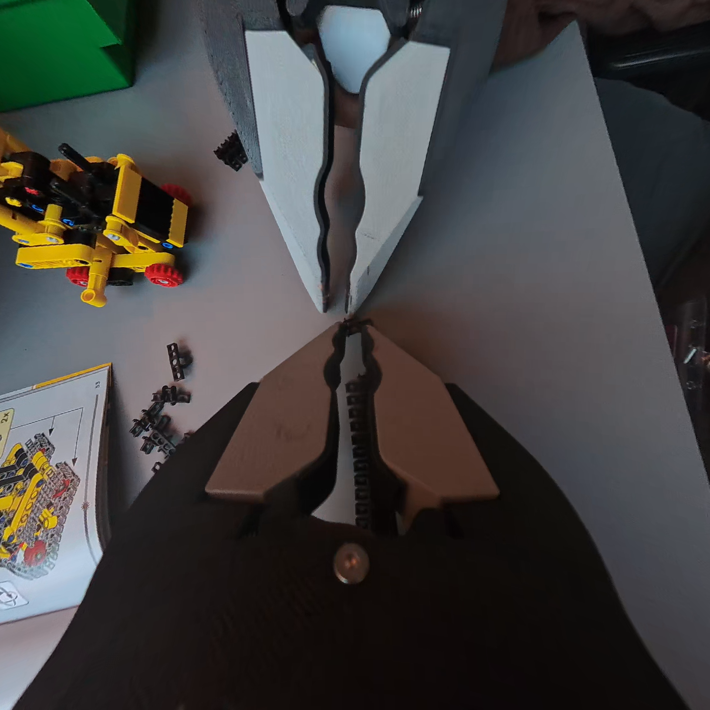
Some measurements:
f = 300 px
At what distance from the camera does the open instruction booklet seen at (50,480) appear? (Unit: mm) Reply in plain English.

Roughly 148 mm from the viewpoint.

How far do you reckon the green box seen at (65,50) is from the open instruction booklet seen at (50,480)? (Unit: mm) Reply in plain English.

Approximately 248 mm.

Depth-wise, the surface at (652,496) or the surface at (148,432): which comes first? Reply in plain English.

The surface at (652,496), it seems.

Determine whether the green box seen at (65,50) or the yellow-and-black lego vehicle seen at (96,223) is closer to the camera. Reply in plain English.

the yellow-and-black lego vehicle

If you measured from the camera, would the surface at (558,72) or the surface at (689,157) be closer? Reply in plain English.

The surface at (558,72), by the look of it.

